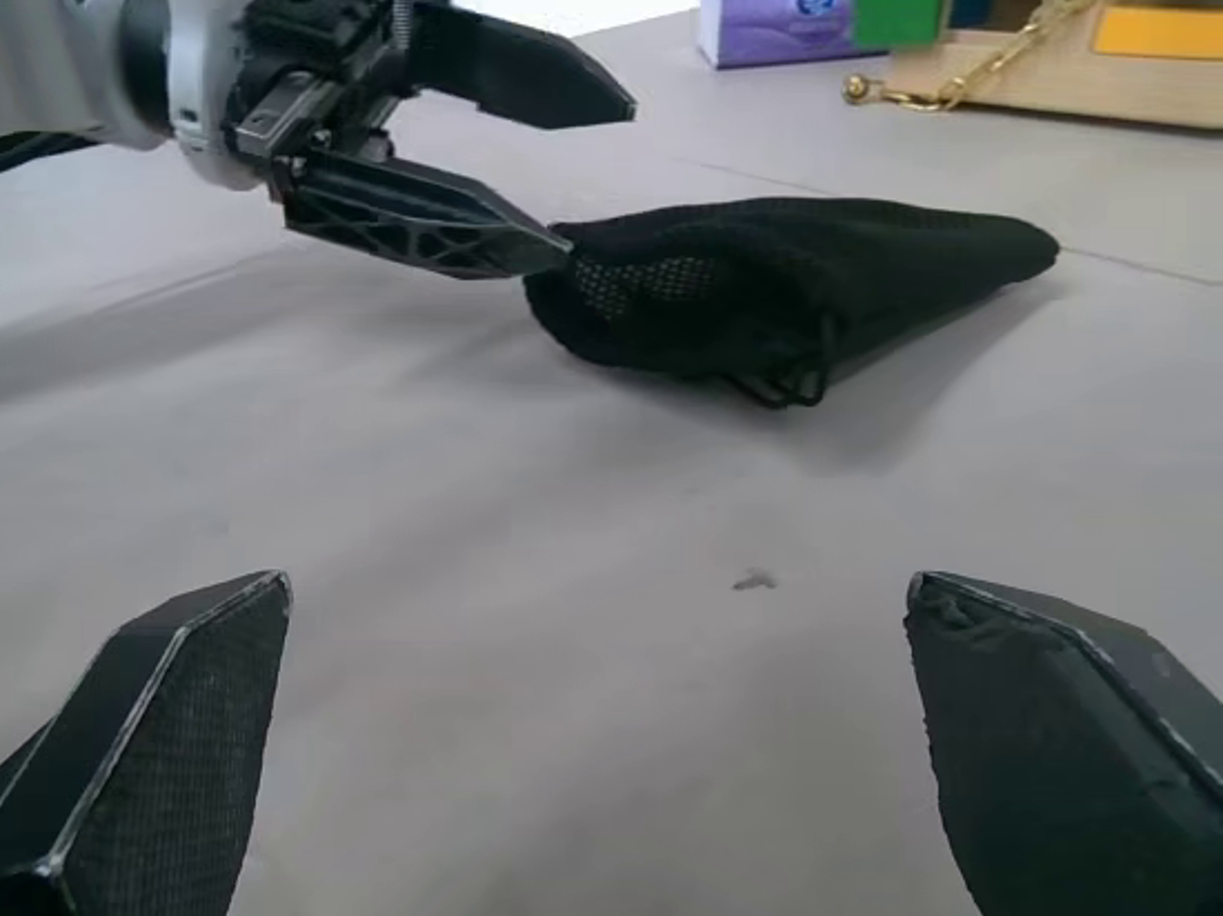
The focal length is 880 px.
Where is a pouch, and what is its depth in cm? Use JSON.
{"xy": [801, 279], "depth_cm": 20.4}
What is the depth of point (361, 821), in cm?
13.4
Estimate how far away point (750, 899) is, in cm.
11.4
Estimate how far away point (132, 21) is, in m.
0.23
